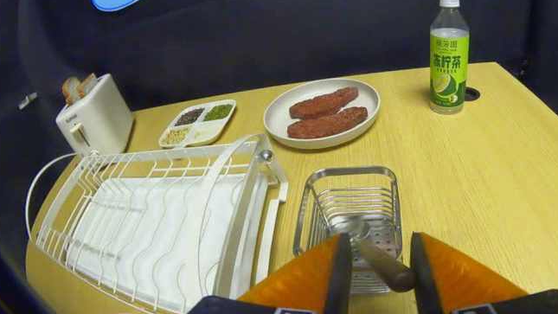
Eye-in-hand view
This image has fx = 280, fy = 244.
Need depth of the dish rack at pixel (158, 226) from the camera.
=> 35.3 cm
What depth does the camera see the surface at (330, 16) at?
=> 57.1 cm
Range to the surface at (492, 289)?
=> 7.0 cm
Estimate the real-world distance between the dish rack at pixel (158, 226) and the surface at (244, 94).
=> 41.1 cm
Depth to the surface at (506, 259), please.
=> 18.1 cm
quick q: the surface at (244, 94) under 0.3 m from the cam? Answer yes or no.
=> no
